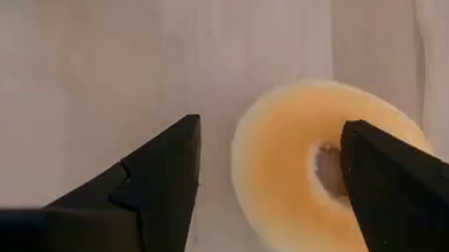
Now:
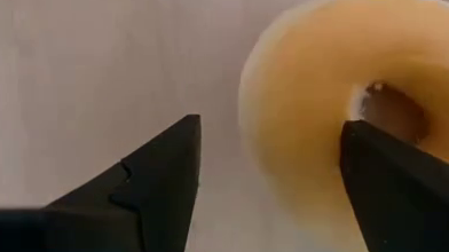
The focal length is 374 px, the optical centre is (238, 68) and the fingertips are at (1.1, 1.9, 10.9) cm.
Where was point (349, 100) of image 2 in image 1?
[308, 154]
